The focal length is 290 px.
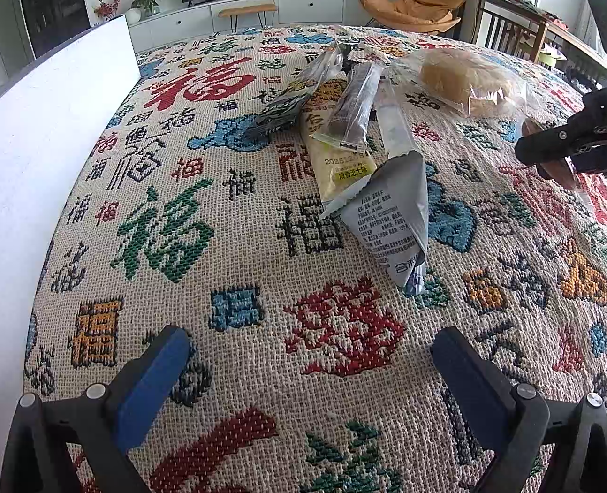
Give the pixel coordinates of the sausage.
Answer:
[557,170]

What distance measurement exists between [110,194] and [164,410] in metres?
0.15

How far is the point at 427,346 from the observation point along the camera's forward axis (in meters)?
0.11

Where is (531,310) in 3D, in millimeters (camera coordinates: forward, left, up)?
(111, -117, -33)

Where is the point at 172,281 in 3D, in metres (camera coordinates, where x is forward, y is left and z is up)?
(0.127, 0.063, -0.017)

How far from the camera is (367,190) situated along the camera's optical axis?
117mm

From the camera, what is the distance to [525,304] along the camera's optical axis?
0.11m

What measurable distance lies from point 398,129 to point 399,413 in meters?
0.16

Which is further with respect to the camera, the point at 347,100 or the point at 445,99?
the point at 445,99

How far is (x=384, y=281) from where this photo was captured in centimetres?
12.7

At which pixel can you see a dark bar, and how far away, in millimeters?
(352,106), 158 millimeters

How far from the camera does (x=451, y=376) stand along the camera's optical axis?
87mm

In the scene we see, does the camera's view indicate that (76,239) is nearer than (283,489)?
No

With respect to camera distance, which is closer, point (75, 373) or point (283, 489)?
point (283, 489)

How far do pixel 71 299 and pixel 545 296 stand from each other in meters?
0.26

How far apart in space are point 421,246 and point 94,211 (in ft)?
0.64

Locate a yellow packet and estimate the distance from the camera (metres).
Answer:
(338, 162), 0.154 metres

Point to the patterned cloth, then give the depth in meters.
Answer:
[164, 228], 0.146 meters

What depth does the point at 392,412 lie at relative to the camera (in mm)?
93

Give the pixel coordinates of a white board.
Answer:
(0,185)

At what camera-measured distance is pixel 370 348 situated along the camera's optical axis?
109 millimetres

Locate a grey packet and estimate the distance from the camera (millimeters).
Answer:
(390,214), 113 millimeters

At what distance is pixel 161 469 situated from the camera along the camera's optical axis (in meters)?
0.08
